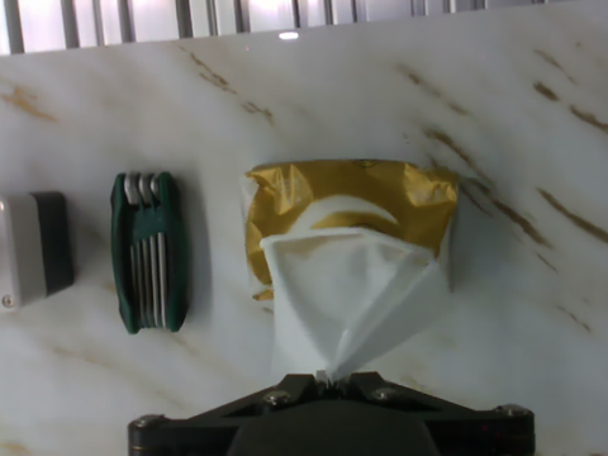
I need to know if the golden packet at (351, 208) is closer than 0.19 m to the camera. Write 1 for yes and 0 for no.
0
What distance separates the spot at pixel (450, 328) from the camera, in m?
0.397 m.
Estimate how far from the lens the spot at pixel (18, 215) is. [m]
The camera is 0.360 m from the spot at pixel (18, 215).
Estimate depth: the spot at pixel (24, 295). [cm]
36.2 cm, roughly.
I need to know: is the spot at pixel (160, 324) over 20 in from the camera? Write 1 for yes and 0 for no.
0
